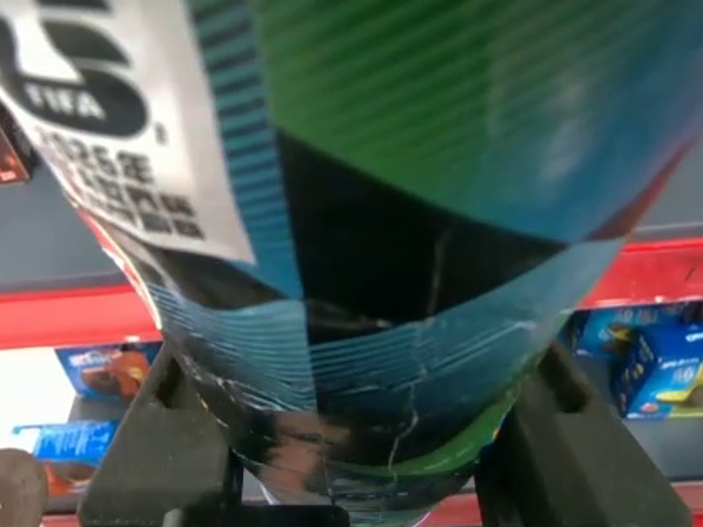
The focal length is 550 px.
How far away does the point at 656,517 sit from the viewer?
0.063 meters

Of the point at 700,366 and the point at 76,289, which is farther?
the point at 700,366

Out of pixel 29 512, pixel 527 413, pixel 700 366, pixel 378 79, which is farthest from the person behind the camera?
pixel 700 366

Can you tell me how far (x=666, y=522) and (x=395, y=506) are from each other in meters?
0.034

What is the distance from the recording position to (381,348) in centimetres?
4.9

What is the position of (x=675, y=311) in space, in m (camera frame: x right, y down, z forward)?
(0.357, 0.053, 0.638)

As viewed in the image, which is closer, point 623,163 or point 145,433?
point 623,163

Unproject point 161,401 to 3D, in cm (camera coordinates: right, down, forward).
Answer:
(-2.7, 1.9, 7.6)

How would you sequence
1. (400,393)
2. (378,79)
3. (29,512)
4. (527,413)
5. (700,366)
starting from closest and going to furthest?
(378,79)
(400,393)
(527,413)
(29,512)
(700,366)

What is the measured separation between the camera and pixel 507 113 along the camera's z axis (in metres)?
0.033

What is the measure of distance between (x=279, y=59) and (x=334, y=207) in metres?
0.010

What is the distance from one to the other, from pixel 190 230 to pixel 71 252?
337 mm

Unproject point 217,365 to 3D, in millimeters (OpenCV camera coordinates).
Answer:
(-13, 10, 55)

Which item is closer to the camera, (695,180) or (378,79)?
(378,79)

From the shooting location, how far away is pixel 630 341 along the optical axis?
65.9cm

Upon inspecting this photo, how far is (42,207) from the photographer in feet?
1.191

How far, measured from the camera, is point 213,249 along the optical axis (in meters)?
0.041

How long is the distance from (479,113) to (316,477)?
5.5 centimetres

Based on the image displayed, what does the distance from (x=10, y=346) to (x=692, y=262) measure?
41.4cm

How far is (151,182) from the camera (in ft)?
0.120

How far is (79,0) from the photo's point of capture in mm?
29

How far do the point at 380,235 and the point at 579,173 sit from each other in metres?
0.014

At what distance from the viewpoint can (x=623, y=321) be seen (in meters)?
0.642
